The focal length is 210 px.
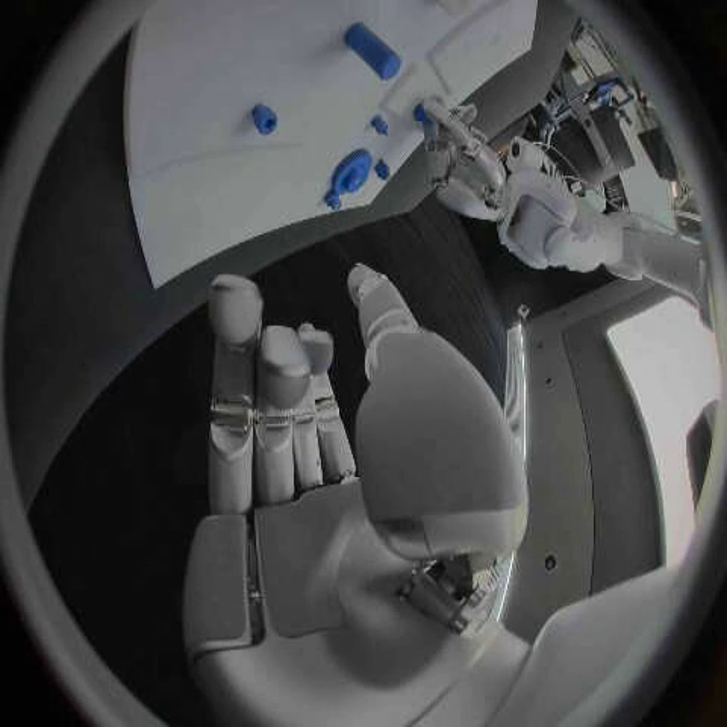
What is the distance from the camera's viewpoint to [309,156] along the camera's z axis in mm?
160

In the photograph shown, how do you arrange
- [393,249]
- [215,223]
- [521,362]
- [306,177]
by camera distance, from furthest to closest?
1. [521,362]
2. [393,249]
3. [306,177]
4. [215,223]

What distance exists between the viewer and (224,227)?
156 mm

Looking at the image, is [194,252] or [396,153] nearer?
[194,252]

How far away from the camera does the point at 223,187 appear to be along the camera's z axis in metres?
0.118

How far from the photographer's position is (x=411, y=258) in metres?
1.177

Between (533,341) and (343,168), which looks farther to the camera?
(533,341)

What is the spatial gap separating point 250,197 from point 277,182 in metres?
0.030

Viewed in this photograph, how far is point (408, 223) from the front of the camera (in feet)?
4.233

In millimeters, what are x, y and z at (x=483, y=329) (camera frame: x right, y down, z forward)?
(1189, -255, 1696)

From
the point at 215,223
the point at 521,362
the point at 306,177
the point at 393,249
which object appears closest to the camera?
the point at 215,223

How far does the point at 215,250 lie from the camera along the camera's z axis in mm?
170

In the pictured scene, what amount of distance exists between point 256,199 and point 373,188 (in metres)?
0.244

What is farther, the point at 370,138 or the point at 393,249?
the point at 393,249

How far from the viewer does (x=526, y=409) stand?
1.447 meters

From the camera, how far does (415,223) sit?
1366 millimetres

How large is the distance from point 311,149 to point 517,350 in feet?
8.706

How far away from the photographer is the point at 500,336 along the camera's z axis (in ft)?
6.703

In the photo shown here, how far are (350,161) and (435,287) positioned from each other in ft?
4.017

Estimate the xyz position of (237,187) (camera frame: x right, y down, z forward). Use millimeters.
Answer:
(-101, -118, 129)

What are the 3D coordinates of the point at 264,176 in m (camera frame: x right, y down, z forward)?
(-0.083, -0.134, 0.142)

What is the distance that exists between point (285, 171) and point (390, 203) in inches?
15.75

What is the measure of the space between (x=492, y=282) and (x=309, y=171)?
2.931 m
